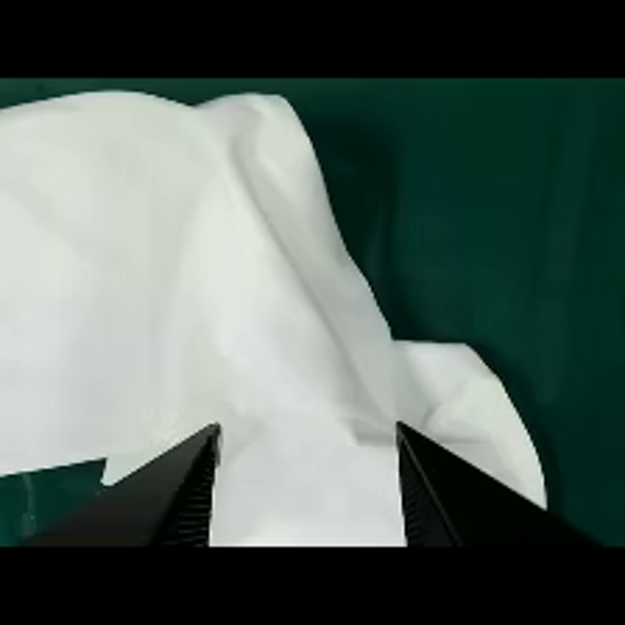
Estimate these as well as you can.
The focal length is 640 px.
1. closer one? point [414, 506] / point [492, 168]
A: point [492, 168] B: point [414, 506]
B: point [414, 506]
2. How far does point [523, 152] lie from the point of view of this shot?
A: 9.9 cm B: 34.1 cm C: 18.4 cm
B: 34.1 cm
3. Distance of point [601, 378] from the lens?
A: 18.4 cm B: 32.0 cm
B: 32.0 cm
4. Could you estimate how far point [419, 168] is from the camera?
A: 9.8 cm B: 18.9 cm C: 36.2 cm
C: 36.2 cm
5. Tell me how far into the scene point [389, 311] sits, measured from the camera.
A: 36.3 cm B: 19.4 cm C: 127.0 cm D: 67.9 cm
A: 36.3 cm
6. At what distance from the camera does point [559, 157] appear?
A: 33.3 cm B: 67.2 cm
A: 33.3 cm
7. I want to know how far point [419, 168] is from point [389, 311].
A: 0.9 cm B: 1.9 cm C: 8.2 cm D: 3.9 cm
C: 8.2 cm
